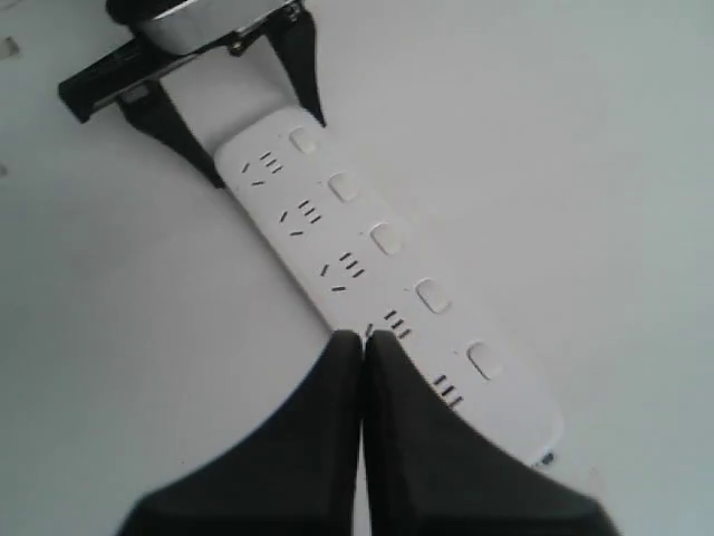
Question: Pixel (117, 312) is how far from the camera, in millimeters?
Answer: I'd say 334 millimeters.

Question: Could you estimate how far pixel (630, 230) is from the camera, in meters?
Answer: Roughly 0.330 meters.

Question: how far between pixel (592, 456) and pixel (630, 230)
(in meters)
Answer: Straight line: 0.131 meters.

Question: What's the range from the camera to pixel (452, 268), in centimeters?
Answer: It's about 32.9 centimeters away.

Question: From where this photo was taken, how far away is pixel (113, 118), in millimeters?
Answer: I'd estimate 381 millimeters.

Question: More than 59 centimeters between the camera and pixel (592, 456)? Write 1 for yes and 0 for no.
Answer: 0

